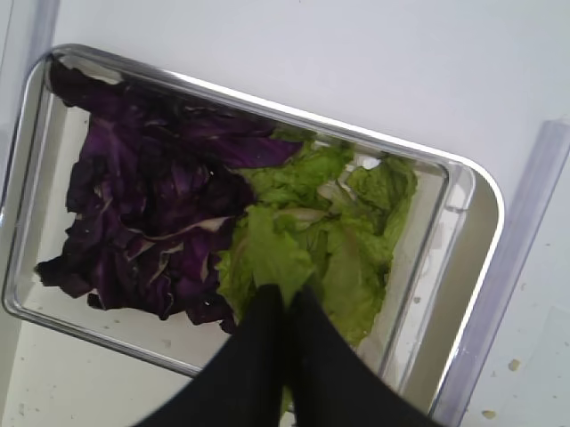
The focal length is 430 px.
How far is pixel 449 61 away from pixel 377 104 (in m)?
0.04

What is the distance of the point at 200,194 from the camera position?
226 millimetres

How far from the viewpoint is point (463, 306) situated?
229mm

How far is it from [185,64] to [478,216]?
0.18 m

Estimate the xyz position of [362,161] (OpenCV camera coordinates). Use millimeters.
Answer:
(41, -21, 234)

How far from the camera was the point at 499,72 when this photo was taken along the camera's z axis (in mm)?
229

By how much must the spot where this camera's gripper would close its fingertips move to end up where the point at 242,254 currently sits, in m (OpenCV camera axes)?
(-0.023, -0.004, 0.107)

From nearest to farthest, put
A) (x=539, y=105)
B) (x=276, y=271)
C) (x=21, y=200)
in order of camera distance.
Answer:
(x=276, y=271), (x=539, y=105), (x=21, y=200)

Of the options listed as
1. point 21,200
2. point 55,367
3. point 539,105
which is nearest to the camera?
point 539,105

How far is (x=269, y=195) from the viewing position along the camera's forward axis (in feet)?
0.74

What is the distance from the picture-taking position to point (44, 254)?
0.876 ft

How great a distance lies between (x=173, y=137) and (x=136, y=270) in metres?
0.08

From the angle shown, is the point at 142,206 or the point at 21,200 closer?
the point at 142,206

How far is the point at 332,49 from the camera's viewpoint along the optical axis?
23.5 cm

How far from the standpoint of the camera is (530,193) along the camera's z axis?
235 mm

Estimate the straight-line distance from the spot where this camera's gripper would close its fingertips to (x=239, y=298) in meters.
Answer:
0.11

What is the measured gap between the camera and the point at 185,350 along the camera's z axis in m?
0.27

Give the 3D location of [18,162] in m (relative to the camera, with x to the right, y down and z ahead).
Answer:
(-0.151, -0.021, 0.246)

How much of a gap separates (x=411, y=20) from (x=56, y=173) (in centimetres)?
21.9

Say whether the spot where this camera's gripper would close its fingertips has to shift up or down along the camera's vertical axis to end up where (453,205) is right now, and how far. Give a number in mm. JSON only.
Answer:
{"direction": "up", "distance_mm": 30}

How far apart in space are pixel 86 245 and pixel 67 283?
0.02 meters

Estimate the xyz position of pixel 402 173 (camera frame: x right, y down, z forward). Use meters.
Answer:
(0.057, -0.013, 0.215)

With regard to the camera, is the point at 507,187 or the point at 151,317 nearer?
the point at 507,187

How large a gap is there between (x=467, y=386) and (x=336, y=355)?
0.685 feet

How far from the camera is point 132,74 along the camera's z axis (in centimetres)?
22.5

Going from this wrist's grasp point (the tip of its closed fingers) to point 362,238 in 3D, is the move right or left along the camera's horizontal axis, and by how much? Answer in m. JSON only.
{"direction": "right", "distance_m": 0.039}
